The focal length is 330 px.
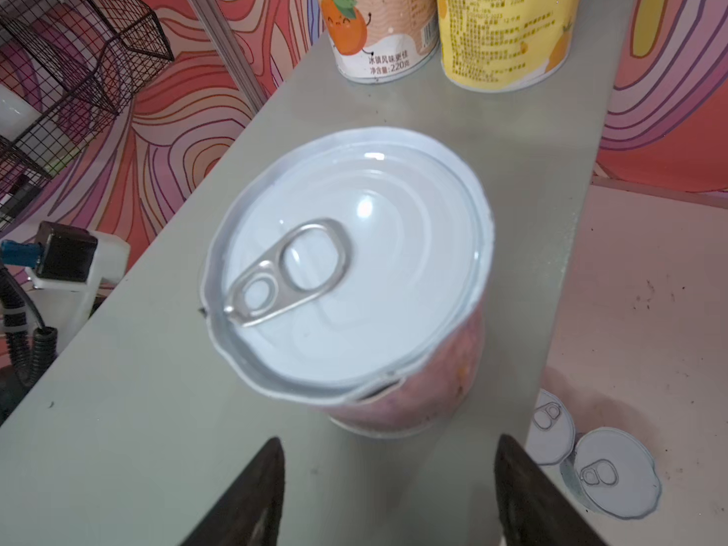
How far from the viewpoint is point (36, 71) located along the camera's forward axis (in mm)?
506

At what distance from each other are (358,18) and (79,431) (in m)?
0.238

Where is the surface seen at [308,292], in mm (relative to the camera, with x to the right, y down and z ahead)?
(-13, 4, 82)

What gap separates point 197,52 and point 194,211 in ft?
2.216

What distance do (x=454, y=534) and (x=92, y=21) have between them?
0.765 metres

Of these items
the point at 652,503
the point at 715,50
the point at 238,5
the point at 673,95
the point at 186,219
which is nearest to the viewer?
the point at 186,219

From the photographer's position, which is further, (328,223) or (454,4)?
(454,4)

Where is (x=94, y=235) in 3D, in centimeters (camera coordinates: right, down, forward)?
(-19.3, -2.6, 25.1)

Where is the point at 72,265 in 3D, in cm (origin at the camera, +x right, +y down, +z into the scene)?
(-19.8, -0.5, 23.9)

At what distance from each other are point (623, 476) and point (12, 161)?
0.778m

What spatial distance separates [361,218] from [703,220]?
627 millimetres

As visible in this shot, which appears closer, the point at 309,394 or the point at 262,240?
the point at 309,394

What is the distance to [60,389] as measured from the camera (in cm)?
16.8

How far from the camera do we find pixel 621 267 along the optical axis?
46.2 centimetres

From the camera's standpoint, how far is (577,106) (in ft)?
0.537

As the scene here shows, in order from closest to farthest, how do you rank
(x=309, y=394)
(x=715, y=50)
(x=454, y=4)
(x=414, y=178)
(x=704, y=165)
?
1. (x=309, y=394)
2. (x=414, y=178)
3. (x=454, y=4)
4. (x=715, y=50)
5. (x=704, y=165)

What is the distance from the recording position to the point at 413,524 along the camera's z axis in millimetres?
105

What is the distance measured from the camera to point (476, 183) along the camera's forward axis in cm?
8.2

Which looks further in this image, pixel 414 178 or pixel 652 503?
pixel 652 503

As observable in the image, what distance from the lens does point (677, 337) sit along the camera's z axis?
0.405 m

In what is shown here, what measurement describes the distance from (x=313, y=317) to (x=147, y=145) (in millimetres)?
765

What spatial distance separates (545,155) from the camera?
0.509ft

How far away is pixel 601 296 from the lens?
451 mm
